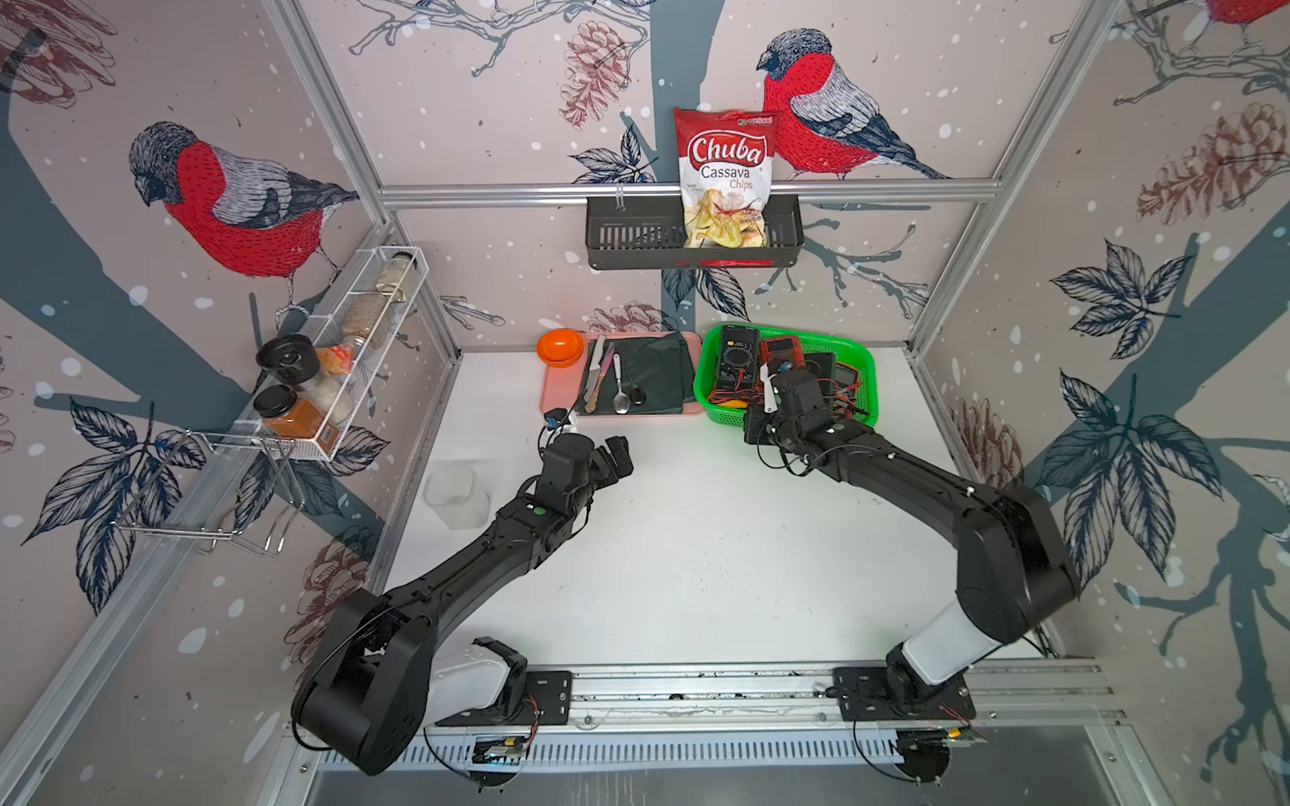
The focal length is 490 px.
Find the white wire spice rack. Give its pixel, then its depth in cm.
(308, 403), 63.5 cm
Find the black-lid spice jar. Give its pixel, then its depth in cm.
(292, 359), 62.7 cm
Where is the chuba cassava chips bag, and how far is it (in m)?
(723, 159), 0.829 m
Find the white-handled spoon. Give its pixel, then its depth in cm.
(621, 401), 112.2 cm
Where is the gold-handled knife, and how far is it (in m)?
(591, 405), 1.106 m
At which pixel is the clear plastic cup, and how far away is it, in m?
(454, 491), 0.905 m
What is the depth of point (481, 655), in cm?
62.6
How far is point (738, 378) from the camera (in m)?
0.993
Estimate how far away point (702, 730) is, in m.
0.724
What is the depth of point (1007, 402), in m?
0.968
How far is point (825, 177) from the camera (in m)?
0.969
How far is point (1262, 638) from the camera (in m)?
0.565
